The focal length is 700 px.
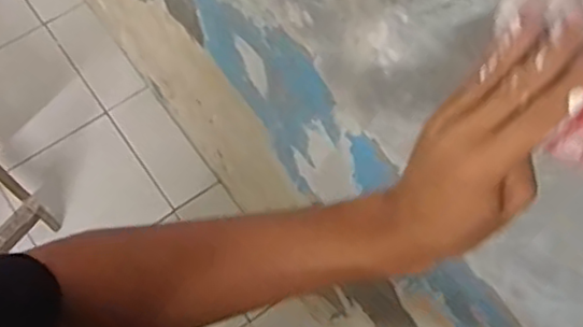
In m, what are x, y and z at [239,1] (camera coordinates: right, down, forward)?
(-0.069, -0.211, 0.906)

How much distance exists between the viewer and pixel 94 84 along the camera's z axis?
1.707 meters

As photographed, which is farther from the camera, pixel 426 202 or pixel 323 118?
pixel 323 118

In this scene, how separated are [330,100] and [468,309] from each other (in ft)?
1.002

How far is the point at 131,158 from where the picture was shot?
167.2cm

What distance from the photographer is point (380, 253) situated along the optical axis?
448mm

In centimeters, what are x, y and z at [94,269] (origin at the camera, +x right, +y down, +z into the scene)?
(-12.5, 6.7, 44.0)

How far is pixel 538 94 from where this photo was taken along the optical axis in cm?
38.7

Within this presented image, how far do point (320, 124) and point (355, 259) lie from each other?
48.5 cm

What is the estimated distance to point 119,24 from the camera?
1.605m

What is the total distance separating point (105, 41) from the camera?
172.9 cm

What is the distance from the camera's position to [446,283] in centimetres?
88.8

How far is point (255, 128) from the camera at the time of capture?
1478 millimetres

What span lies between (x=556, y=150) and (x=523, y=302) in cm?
41.2

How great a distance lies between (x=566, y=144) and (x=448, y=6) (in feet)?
0.696

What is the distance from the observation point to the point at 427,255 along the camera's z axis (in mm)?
442

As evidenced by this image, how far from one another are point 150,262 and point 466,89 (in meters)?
0.223

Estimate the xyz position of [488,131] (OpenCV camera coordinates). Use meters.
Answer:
(0.109, -0.018, 0.400)

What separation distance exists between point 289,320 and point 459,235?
1153mm
